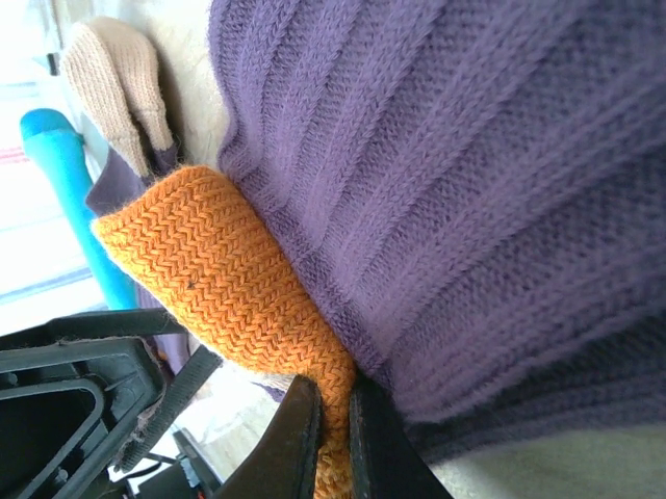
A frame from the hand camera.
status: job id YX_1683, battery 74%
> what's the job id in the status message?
it's YX_1683
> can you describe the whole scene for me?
a large piece of purple ribbed knit fabric fills the right side, with an orange knit piece running along its edge down to the black gripper. on the left there's a beige knit piece, a bright blue rounded object and some black hardware. the background on the far left is pale and blurry.
> In this picture, how far from the camera is the surface at <326, 149>? (in mm) Leave out the unit.
74
> More than 50 millimetres between the camera and the orange cuff near <220, 270>? Write 1 for yes and 0 for no.
1
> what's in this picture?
a close-up of purple ribbed knit fabric and an orange knit piece, with black gripper parts at the bottom edge.
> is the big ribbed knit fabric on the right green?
no, the big ribbed knit fabric is purple.
